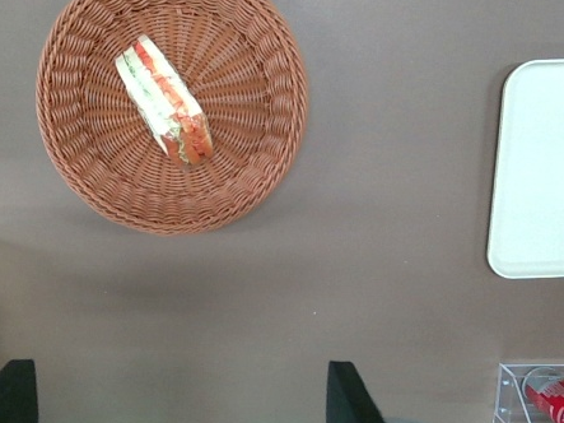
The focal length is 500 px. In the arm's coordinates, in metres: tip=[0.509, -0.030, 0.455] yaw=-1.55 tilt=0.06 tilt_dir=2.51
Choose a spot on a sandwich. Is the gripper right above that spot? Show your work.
Sandwich: at (166, 100)
Where the gripper would land: (222, 177)
Error right in the image ≈ -0.051 m
Error up in the image ≈ 0.090 m
Image right, in the arm's axes = (cos(yaw), sin(yaw)) = (cos(-1.55), sin(-1.55)) = (0.021, -1.000)
Image up, in the arm's axes = (-sin(yaw), cos(yaw)) = (1.000, 0.021)
Move = error right × image right + error up × image up = -0.051 × (0.021, -1.000) + 0.090 × (1.000, 0.021) = (0.089, 0.053) m
New position = tip + move = (0.509, -0.030) + (0.089, 0.053) = (0.598, 0.023) m
Length of the move = √(0.089² + 0.053²) = 0.104 m
Lined up (within 0.02 m)? 0.104 ≥ 0.02, so no
